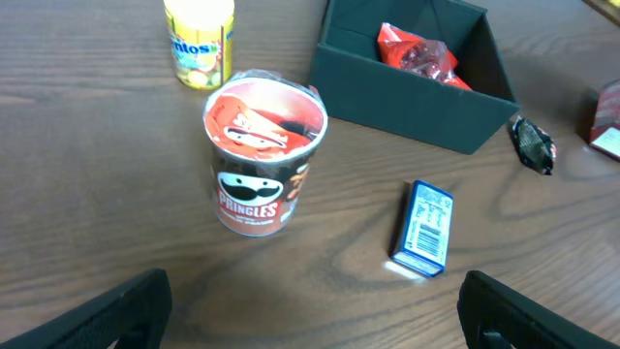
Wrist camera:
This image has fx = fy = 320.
The gripper must shift which way to line up with the red bag at (412,53), left or right?
[1] left
[2] right
=> 2
Along the tool's pointing axis, how far past the tip is the red bag at (412,53)?
[1] 32.4 centimeters
[2] 21.3 centimeters
=> 1
